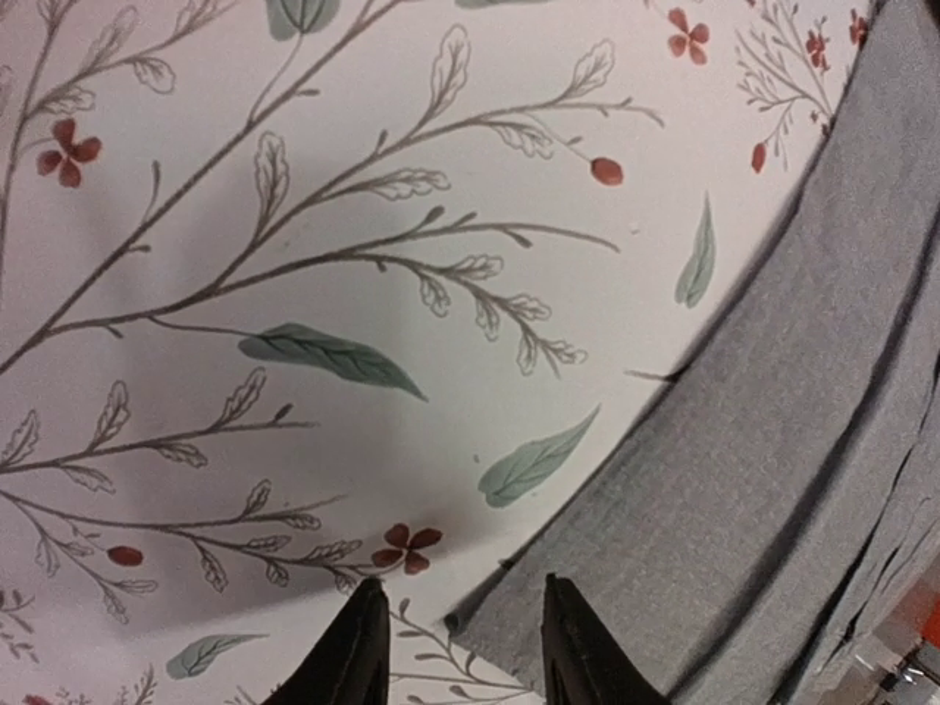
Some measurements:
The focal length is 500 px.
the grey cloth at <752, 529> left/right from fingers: 99 millimeters to the right
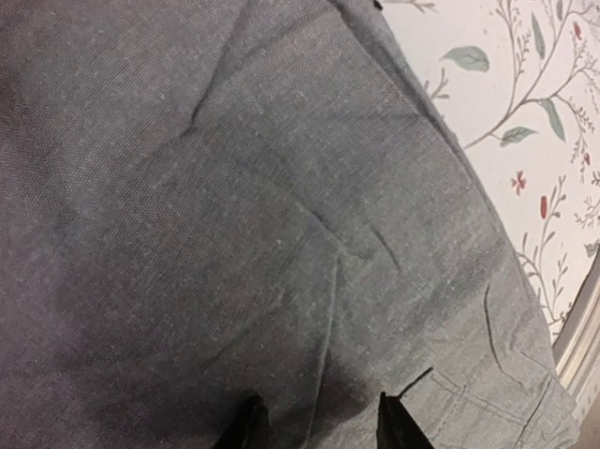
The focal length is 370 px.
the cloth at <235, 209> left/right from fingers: 20 millimeters to the left
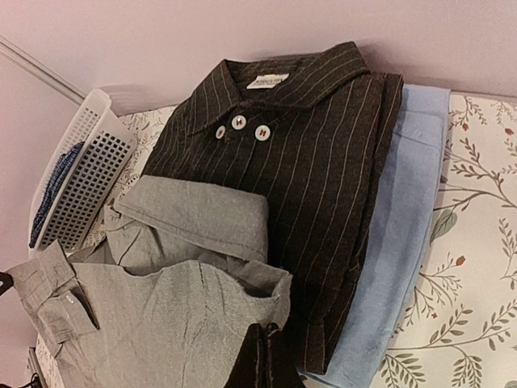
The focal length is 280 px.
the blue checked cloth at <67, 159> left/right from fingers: 310 millimeters to the left
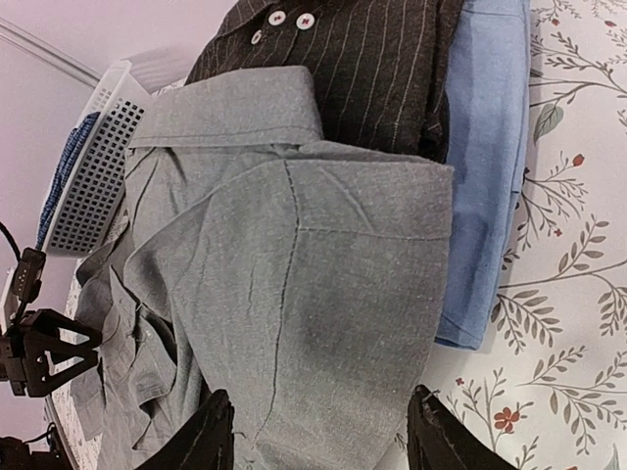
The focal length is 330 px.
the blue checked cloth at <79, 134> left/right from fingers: 313 millimeters to the left
